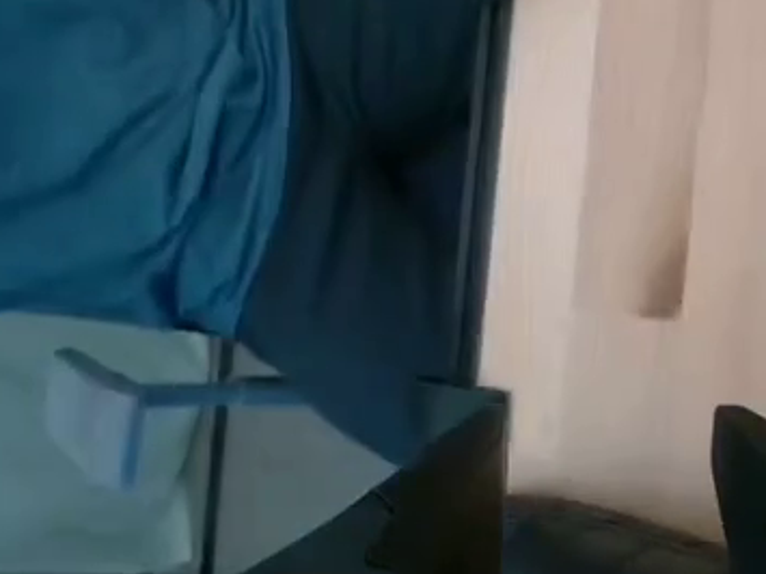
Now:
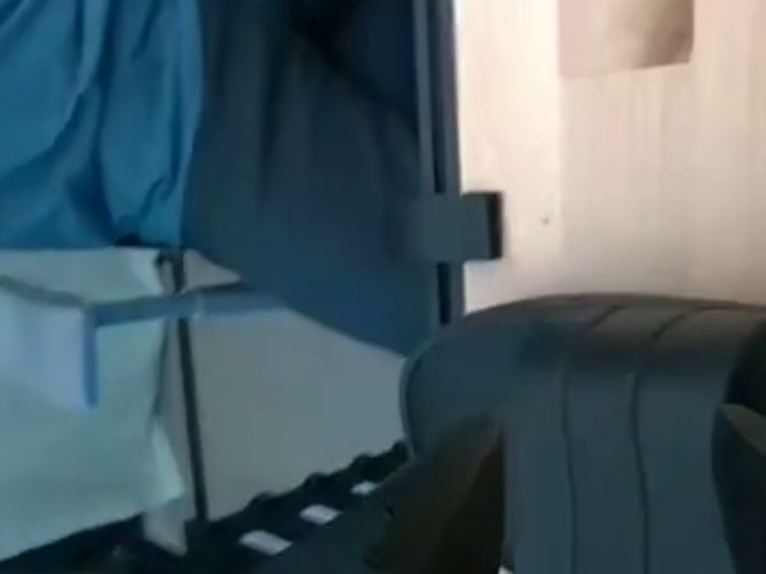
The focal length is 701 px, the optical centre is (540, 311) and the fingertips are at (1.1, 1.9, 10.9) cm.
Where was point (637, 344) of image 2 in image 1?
[603, 564]
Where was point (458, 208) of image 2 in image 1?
[472, 395]
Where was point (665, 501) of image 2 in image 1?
out of view
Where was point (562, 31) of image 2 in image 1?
[579, 269]
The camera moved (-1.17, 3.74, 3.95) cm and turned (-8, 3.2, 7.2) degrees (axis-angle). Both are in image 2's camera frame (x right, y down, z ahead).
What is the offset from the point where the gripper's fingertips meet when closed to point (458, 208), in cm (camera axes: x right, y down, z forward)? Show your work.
In image 1: (472, 395)
Lens distortion: small
With the camera's turn undone = (472, 395) rotated by (8, -3.2, -7.2) degrees = (438, 307)
Parallax in y = 307 − 208 = 99 px
Pixels from centre = 307 − 311 = -4 px
Depth = (focal length × move down − pixels from centre × move ahead) ÷ parallax = (701 × 3.74 − (-4) × 3.95) ÷ 99 = (2621.74 − (-15.8)) ÷ 99 = 2637.54 ÷ 99 = 26.6 cm
Right of the camera = (x − centre x) × depth ÷ focal length = (458 − 540) × 26.6 ÷ 701 = -3.1 cm
Down from the camera = (y − centre y) × depth ÷ focal length = (208 − 311) × 26.6 ÷ 701 = -3.9 cm
From the fingertips = (right, down, depth) − fingertips = (-3.1, -3.9, 26.6) − (1.1, 1.9, 10.9) = (-4.2, -5.8, 15.7) cm
Between the fingers? no
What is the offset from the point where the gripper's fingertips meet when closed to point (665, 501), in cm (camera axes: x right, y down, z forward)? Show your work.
In image 1: out of view, so can't triangulate
Depth by eye ≈ 16.5 cm
Right of the camera = (x − centre x) × depth ÷ focal length = (665 − 540) × 16.5 ÷ 701 = 2.9 cm
Down from the camera = (y − centre y) × depth ÷ focal length = (501 − 311) × 16.5 ÷ 701 = 4.5 cm
From the fingertips = (right, down, depth) − fingertips = (2.9, 4.5, 16.5) − (1.1, 1.9, 10.9) = (1.8, 2.6, 5.6) cm
Between the fingers? no
